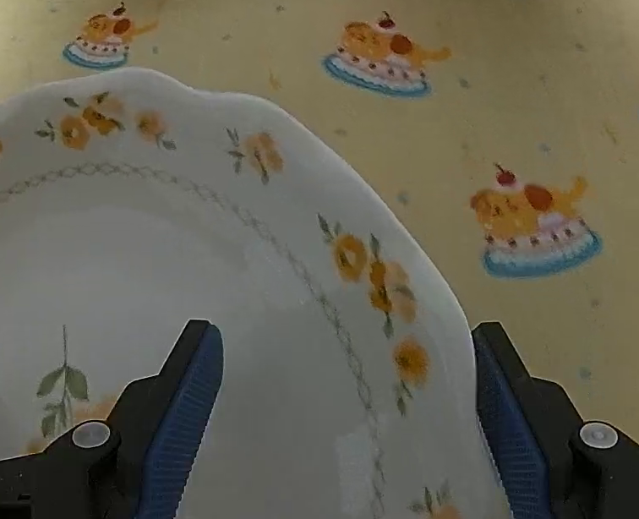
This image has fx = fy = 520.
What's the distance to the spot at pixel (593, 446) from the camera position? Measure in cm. 7 cm
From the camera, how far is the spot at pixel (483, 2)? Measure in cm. 17 cm
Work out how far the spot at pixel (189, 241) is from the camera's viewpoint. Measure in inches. 6 in
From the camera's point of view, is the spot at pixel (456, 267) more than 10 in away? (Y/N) N
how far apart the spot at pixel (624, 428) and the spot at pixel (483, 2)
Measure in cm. 16 cm
